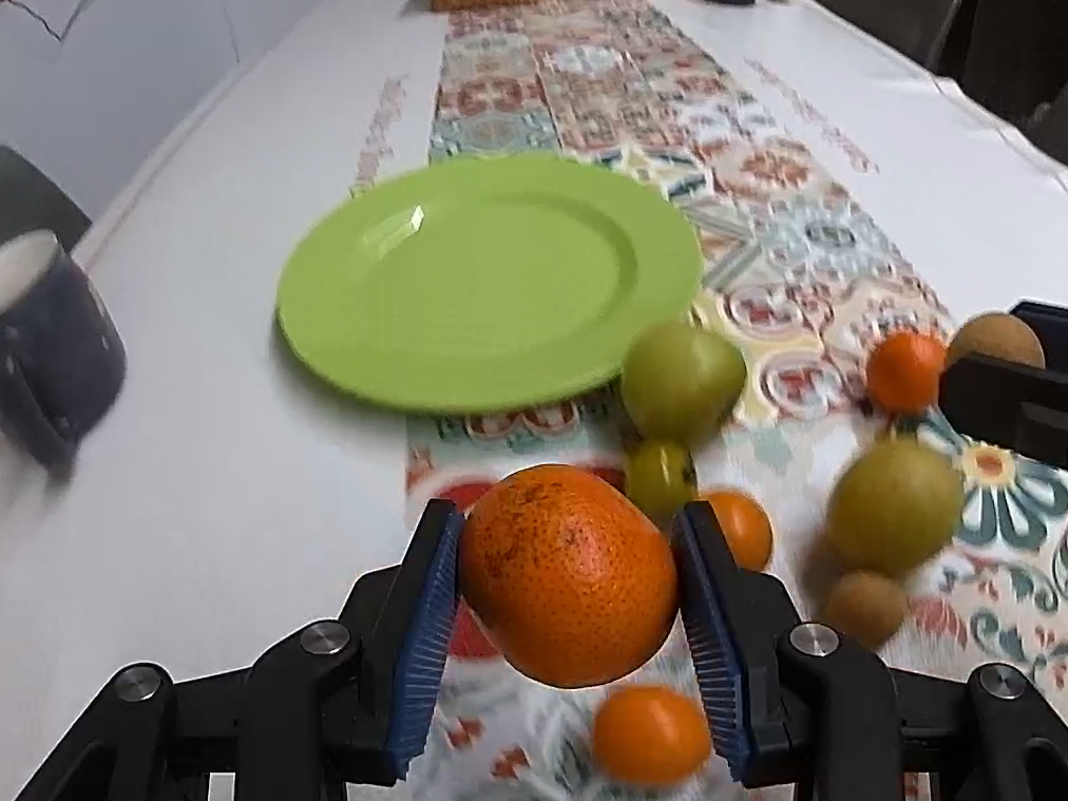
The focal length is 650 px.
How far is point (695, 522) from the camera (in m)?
0.11
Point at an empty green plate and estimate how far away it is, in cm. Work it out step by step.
Position in the image: (487, 286)
Endpoints: (276, 293), (702, 273)
Span in pixels = sqrt((702 - 276)^2 + (293 - 273)^2) = 426 px
Actual span ≈ 21.3 cm
Depth = focal length * actual span / span in pixels = 650 * 21.3 / 426 = 32.5 cm
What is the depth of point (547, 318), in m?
0.31
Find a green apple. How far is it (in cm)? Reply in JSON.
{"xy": [682, 380], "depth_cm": 22.9}
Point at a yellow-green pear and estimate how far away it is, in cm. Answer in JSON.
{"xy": [893, 506], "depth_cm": 18.8}
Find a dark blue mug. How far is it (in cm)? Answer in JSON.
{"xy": [34, 353], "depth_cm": 22.2}
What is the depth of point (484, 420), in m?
0.27
